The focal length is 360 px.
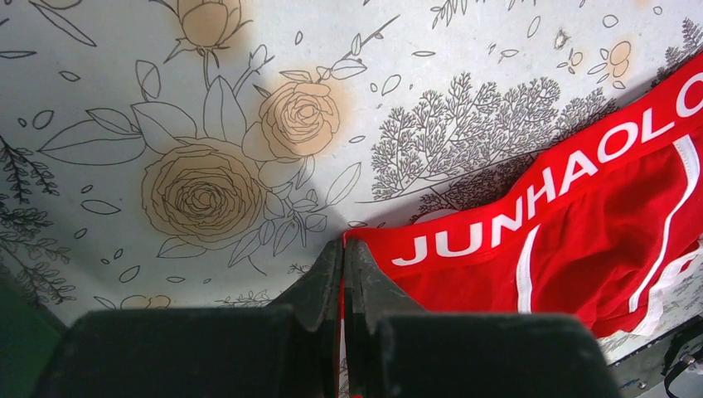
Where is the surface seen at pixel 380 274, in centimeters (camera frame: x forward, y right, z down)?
(10.0, 0.8, 2.0)

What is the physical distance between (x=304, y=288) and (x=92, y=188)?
73 millimetres

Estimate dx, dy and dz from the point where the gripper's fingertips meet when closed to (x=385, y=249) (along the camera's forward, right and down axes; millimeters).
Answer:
(4, 16, 1)

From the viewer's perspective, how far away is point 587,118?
0.541 ft

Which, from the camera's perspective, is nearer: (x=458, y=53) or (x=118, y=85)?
(x=118, y=85)

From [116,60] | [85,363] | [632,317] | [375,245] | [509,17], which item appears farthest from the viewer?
[632,317]

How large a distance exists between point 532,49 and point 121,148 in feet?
0.482

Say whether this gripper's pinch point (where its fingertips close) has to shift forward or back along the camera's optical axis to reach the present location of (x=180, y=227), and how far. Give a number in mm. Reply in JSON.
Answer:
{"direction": "back", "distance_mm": 27}

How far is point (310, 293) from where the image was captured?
8.6cm

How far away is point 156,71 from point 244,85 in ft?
0.078

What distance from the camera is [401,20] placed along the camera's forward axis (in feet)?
0.372

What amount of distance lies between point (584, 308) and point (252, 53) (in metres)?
0.224

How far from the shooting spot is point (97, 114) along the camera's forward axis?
0.319 ft

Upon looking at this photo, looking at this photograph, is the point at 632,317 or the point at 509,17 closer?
the point at 509,17

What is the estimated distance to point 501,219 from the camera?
0.162 m

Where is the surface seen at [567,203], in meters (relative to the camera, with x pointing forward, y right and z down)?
(0.182, 0.110, 0.000)

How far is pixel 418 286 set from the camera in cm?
17.3

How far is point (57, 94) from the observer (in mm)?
92

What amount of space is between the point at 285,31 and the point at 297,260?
0.283 feet

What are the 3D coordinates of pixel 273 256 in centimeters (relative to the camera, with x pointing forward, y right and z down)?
(14.2, -3.2, 2.1)

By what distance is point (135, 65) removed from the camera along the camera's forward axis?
0.311ft

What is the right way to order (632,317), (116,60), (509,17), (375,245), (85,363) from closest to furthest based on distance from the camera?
(85,363) < (116,60) < (509,17) < (375,245) < (632,317)

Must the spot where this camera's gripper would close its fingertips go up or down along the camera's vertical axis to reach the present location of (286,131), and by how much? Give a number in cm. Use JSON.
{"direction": "up", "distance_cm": 4.2}

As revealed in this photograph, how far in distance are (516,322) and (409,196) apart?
12.0 cm

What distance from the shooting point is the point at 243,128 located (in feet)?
0.371

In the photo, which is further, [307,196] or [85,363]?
[307,196]

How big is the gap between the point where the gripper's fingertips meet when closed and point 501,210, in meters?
0.071
